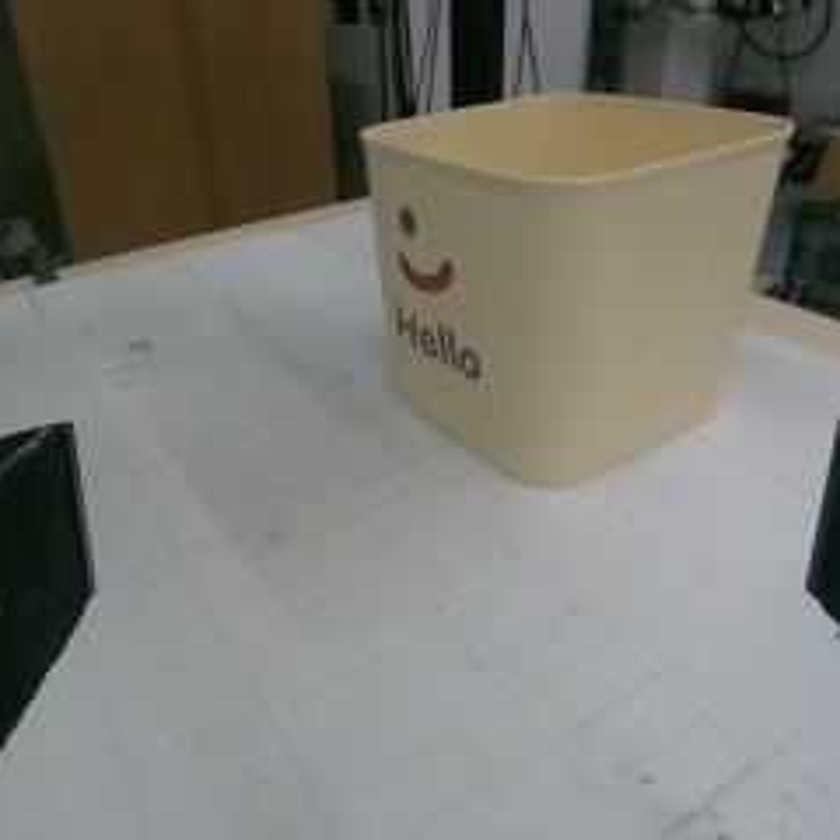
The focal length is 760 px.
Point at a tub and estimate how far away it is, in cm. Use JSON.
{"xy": [579, 271], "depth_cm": 29.7}
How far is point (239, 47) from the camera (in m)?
1.852
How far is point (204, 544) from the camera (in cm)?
33.6
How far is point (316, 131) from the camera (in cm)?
202.7
